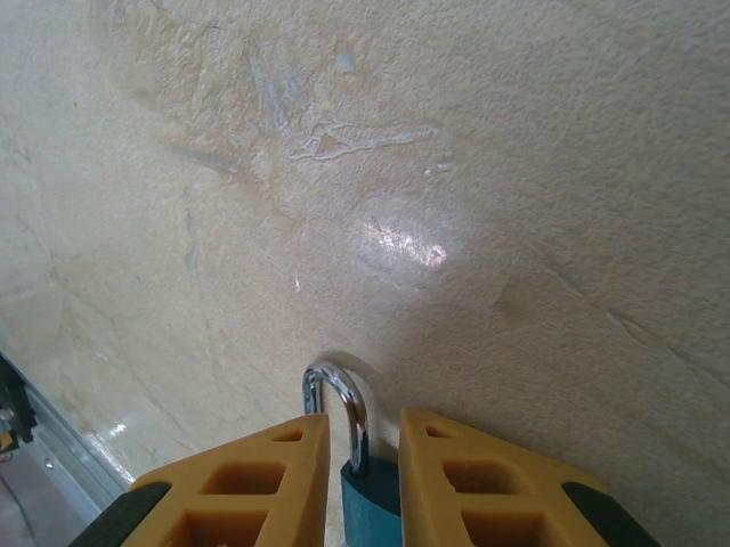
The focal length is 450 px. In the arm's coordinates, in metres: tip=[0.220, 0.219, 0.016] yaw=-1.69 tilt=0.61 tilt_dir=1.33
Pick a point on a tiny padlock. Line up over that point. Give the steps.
Tiny padlock: at (372, 504)
Going straight down, the gripper lands at: (381, 430)
Gap right in the image ≈ 0.002 m
Gap up in the image ≈ -0.012 m
Image right, in the arm's axes = (cos(yaw), sin(yaw)) = (cos(-1.69), sin(-1.69)) = (-0.119, -0.993)
Image up, in the arm's axes = (-sin(yaw), cos(yaw)) = (0.993, -0.119)
Move = gap right * image right + gap up * image up = 0.002 * (-0.119, -0.993) + (-0.012) * (0.993, -0.119) = (-0.012, -0.001) m
New position = tip + move = (0.220, 0.219) + (-0.012, -0.001) = (0.208, 0.218) m
Distance to move = sqrt((-0.012)^2 + (-0.001)^2) = 0.012 m
Already lined up (within 0.02 m)? 0.012 < 0.02, so yes
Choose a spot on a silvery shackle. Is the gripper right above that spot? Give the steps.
Silvery shackle: at (346, 399)
Going straight down, the gripper lands at: (381, 430)
Gap right in the image ≈ -0.008 m
Gap up in the image ≈ 0.006 m
Image right, in the arm's axes = (cos(yaw), sin(yaw)) = (cos(-1.69), sin(-1.69)) = (-0.119, -0.993)
Image up, in the arm's axes = (-sin(yaw), cos(yaw)) = (0.993, -0.119)
Move = gap right * image right + gap up * image up = -0.008 * (-0.119, -0.993) + 0.006 * (0.993, -0.119) = (0.007, 0.007) m
New position = tip + move = (0.220, 0.219) + (0.007, 0.007) = (0.227, 0.226) m
Distance to move = sqrt(0.007^2 + 0.007^2) = 0.010 m
Lined up (within 0.02 m)? 0.010 < 0.02, so yes
